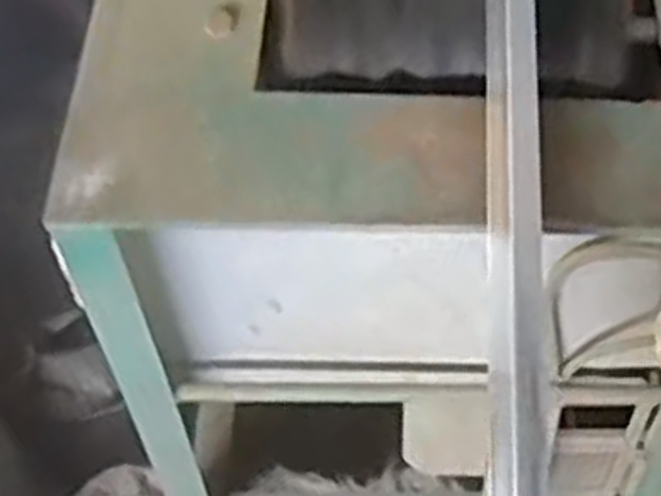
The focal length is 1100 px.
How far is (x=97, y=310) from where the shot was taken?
3.039 ft

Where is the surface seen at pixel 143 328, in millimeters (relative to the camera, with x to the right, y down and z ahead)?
(-154, 66, 955)

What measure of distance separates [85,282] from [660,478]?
2.213ft

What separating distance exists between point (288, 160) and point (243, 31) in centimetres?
13.5

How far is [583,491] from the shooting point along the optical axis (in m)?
1.236

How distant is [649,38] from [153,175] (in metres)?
0.437

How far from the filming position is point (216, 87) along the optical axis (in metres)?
0.886

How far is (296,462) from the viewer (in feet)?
4.770

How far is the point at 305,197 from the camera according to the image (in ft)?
2.719

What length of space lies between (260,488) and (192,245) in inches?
23.57

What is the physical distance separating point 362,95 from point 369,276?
0.590 feet

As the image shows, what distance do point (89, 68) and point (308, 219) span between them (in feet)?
0.729

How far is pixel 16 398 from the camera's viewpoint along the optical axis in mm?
1328

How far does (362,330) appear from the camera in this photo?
104.1 cm

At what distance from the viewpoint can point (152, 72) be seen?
0.892 m

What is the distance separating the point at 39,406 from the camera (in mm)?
1355

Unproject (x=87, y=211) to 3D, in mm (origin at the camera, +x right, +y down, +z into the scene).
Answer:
(-174, -28, 824)

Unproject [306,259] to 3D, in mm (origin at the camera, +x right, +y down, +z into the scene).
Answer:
(-18, 8, 950)
